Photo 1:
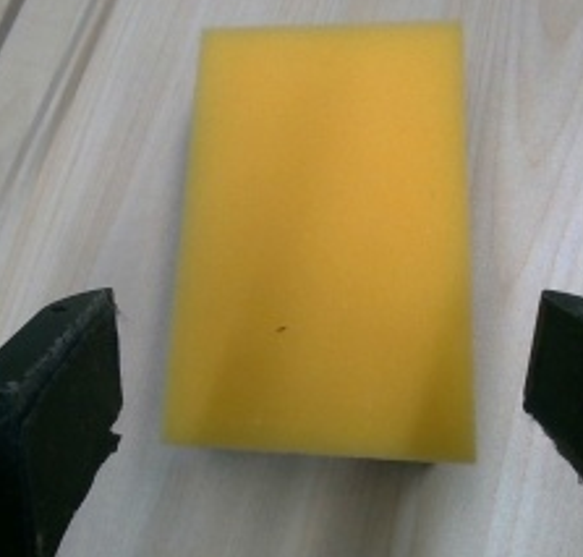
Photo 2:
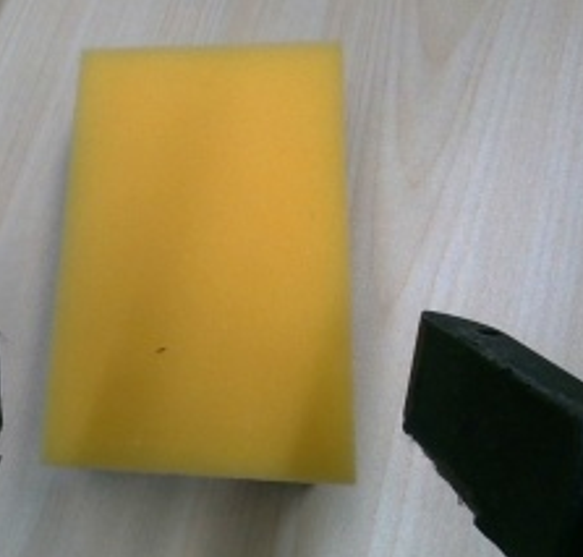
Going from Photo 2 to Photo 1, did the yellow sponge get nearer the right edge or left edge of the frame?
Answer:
right edge
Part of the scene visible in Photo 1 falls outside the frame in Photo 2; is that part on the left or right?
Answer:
left
